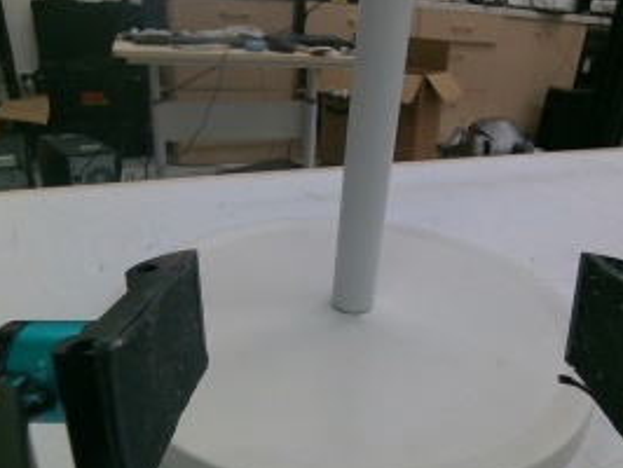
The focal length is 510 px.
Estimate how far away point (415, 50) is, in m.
2.56
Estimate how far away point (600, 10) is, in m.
3.51
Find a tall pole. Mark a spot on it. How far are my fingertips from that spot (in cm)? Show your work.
Where the fingertips would meet: pixel (384, 285), depth ~ 11.2 cm
Tall pole: pixel (366, 228), depth ~ 20.9 cm
Forward = object depth - fingertip depth = 20.9 - 11.2 = 9.7 cm
Right of the fingertips ~ 0.2 cm
Down from the fingertips ~ -1.8 cm
Straight-line distance = sqrt(forward**2 + right**2 + down**2) = sqrt(9.7**2 + 0.2**2 + (-1.8)**2) = 9.9 cm
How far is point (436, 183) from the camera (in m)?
0.45
